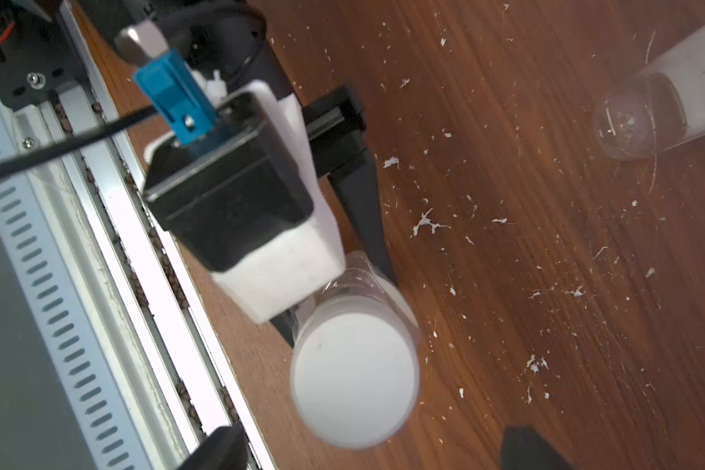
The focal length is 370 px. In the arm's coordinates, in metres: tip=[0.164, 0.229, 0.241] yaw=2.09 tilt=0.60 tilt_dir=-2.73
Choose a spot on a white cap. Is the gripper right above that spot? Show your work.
White cap: pixel (356, 355)
Spot straight below the gripper: (357, 425)
Gap right in the image: about 0.000 m
Gap up in the image: about 0.020 m
Image right, in the arm's axes = (cos(yaw), sin(yaw)) = (cos(2.09), sin(2.09)) = (-0.496, 0.868)
Image up, in the arm's axes = (-sin(yaw), cos(yaw)) = (-0.868, -0.496)
Move = gap right * image right + gap up * image up = 0.000 * (-0.496, 0.868) + 0.020 * (-0.868, -0.496) = (-0.017, -0.010) m
New position = tip + move = (0.164, 0.229) + (-0.017, -0.010) = (0.147, 0.219) m
Distance to move = sqrt((-0.017)^2 + (-0.010)^2) = 0.01972 m
Lined up (within 0.02 m)? 0.01972 < 0.02, so yes
